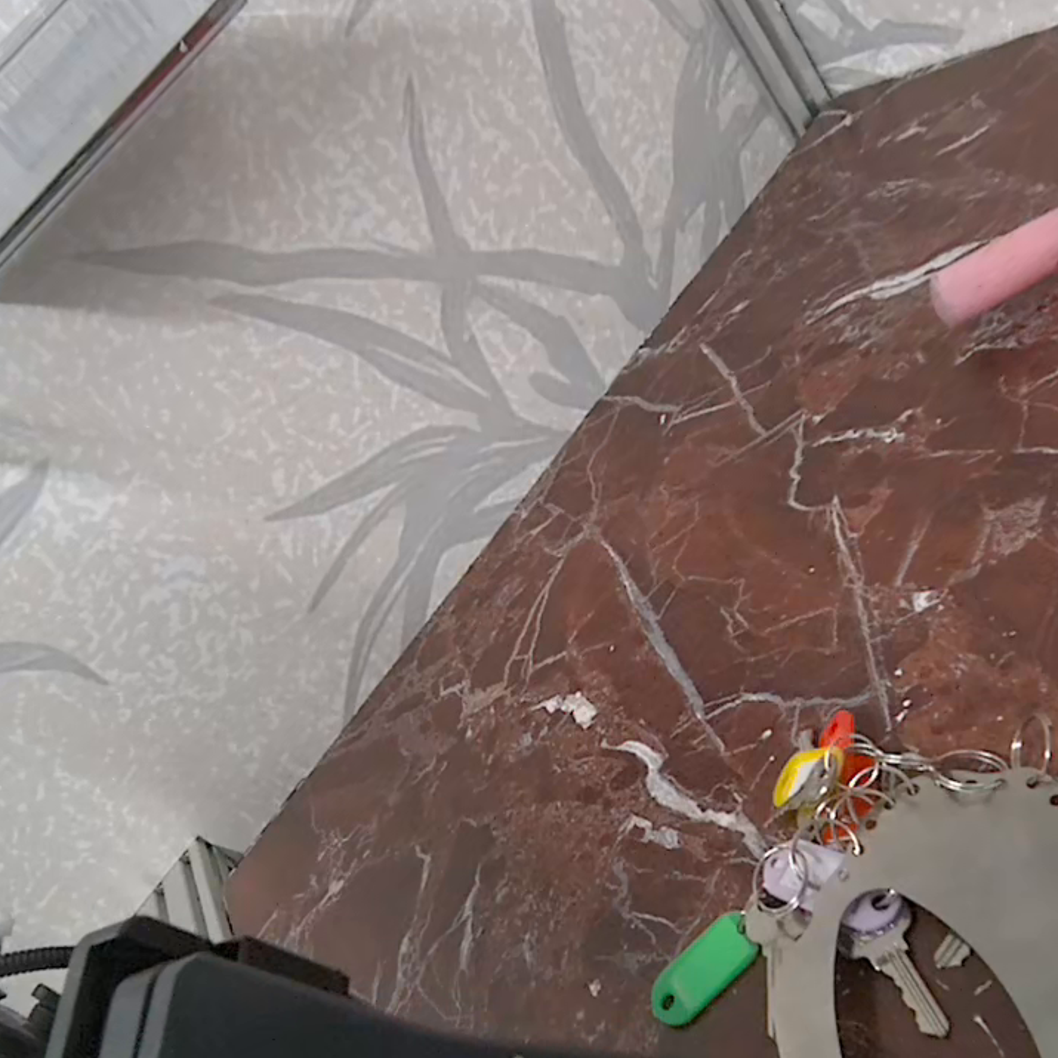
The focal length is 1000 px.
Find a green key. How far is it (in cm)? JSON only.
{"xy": [706, 966], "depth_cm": 36.4}
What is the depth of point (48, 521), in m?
0.681
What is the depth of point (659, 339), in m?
0.713
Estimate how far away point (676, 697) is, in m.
0.470
